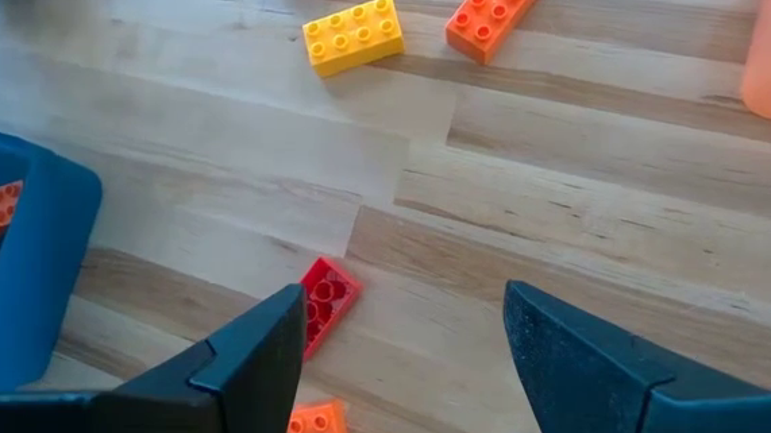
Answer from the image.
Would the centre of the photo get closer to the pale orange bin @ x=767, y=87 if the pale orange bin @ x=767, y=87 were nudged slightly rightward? no
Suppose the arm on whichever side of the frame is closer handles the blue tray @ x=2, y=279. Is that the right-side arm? no
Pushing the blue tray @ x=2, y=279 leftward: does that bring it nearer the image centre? no
